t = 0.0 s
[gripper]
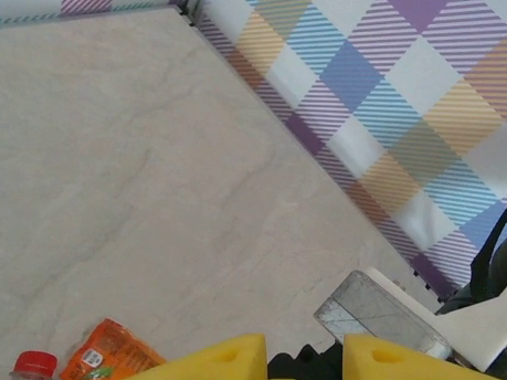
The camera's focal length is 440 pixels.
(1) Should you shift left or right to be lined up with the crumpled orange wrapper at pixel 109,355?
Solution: left
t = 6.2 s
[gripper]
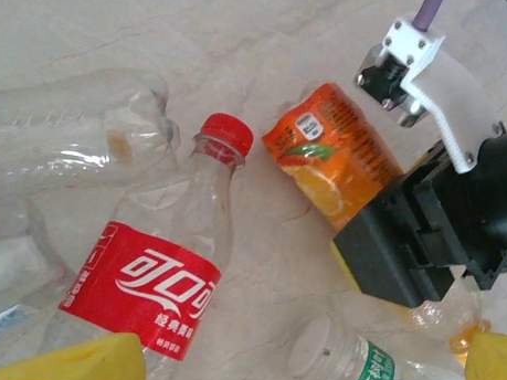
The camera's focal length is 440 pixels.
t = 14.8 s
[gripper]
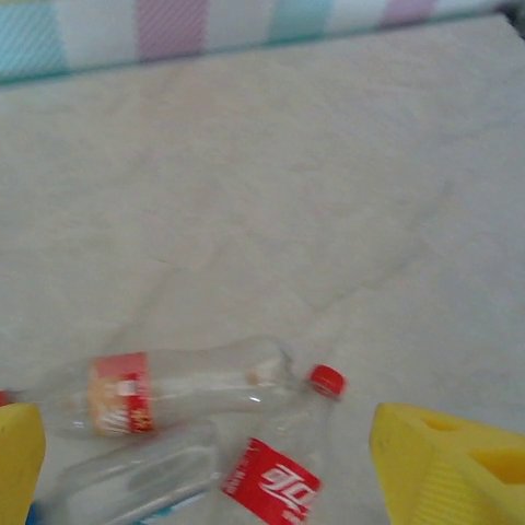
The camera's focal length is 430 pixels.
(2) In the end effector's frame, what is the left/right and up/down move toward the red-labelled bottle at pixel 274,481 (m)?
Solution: right by 0.050 meters and down by 0.199 meters
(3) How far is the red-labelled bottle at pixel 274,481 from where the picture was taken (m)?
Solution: 0.302 meters
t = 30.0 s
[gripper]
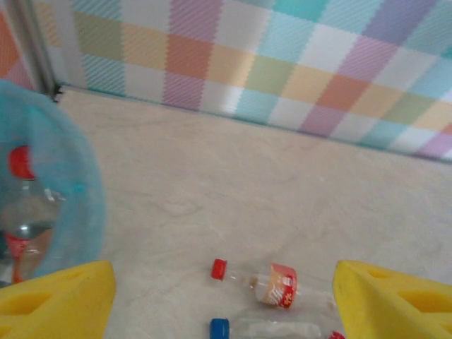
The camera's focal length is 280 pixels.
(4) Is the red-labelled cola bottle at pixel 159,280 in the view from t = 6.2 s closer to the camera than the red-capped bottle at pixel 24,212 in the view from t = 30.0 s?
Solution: yes
